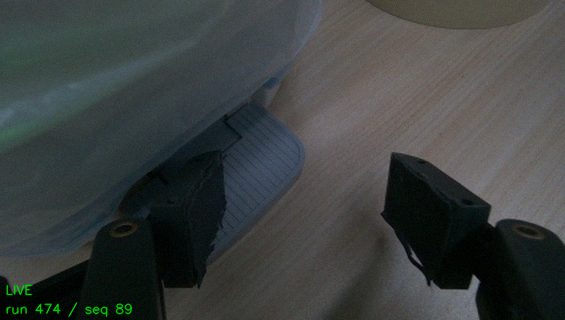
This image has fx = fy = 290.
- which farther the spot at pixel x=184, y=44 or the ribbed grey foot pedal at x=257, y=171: The ribbed grey foot pedal at x=257, y=171
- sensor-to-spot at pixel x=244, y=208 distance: 11.3 cm
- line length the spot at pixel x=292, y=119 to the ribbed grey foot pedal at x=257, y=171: 3.8 cm
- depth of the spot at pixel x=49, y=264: 10.4 cm
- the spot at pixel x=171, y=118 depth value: 8.2 cm
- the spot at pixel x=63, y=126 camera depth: 6.1 cm
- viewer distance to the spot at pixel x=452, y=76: 15.4 cm
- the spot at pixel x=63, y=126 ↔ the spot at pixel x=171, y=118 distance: 2.6 cm
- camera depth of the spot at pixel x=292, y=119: 14.5 cm
